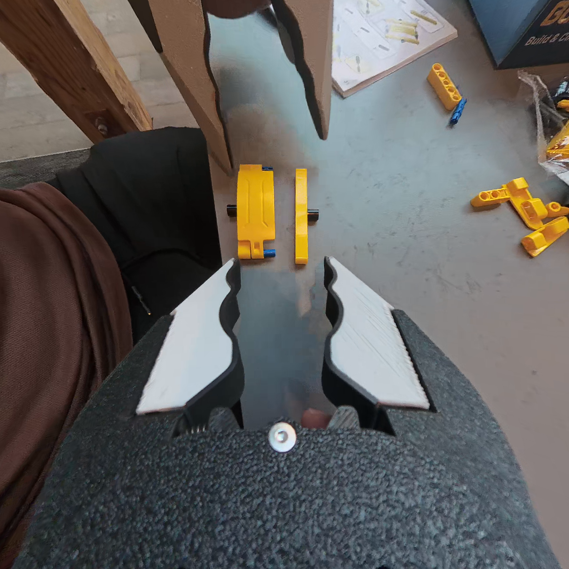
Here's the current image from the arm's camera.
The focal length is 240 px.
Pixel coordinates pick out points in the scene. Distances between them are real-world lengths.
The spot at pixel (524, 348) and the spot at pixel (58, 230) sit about 38 centimeters from each other.
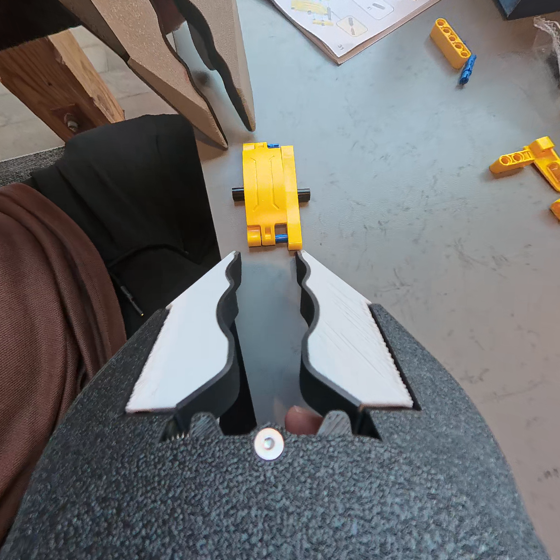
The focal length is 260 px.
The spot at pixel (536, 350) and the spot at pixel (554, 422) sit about 4 centimeters from each other.
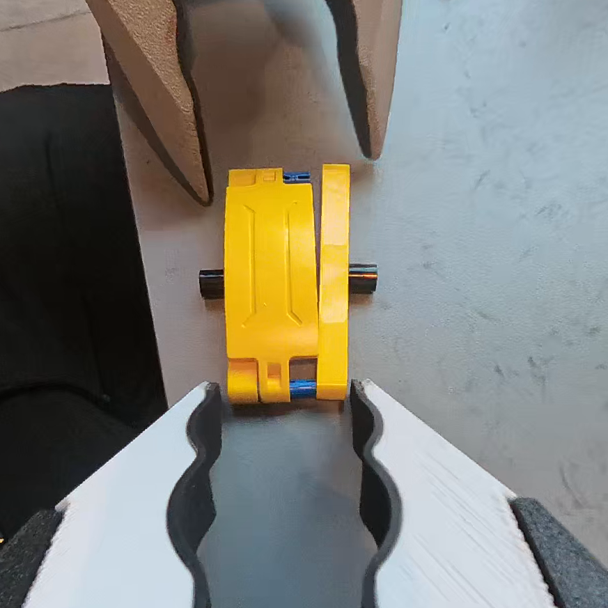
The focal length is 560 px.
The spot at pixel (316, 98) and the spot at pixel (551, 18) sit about 8 centimeters from each other.
